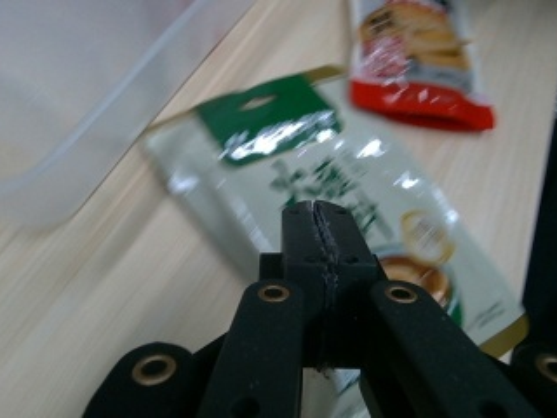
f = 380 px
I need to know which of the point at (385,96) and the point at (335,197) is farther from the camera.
The point at (385,96), I'd say.
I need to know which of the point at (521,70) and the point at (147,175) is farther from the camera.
The point at (521,70), I'd say.
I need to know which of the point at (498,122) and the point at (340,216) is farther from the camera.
The point at (498,122), I'd say.
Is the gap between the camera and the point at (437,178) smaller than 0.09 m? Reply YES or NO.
NO
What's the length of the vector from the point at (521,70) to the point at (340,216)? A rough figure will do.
Roughly 0.24 m in a straight line.
